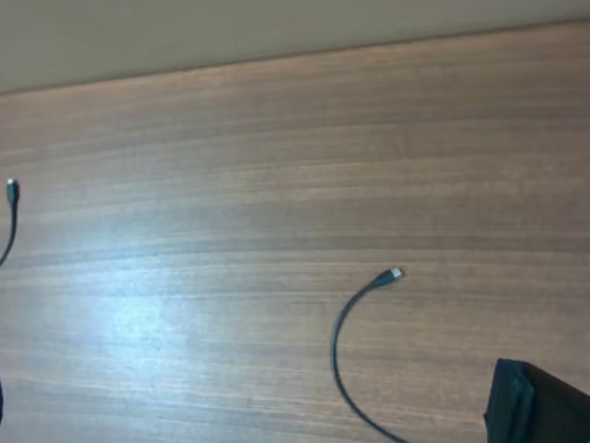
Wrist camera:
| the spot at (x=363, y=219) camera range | 511 millimeters |
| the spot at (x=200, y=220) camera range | 552 millimeters |
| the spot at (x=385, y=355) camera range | 469 millimeters |
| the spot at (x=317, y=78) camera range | 573 millimeters |
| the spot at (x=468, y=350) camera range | 455 millimeters |
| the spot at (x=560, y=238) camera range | 466 millimeters |
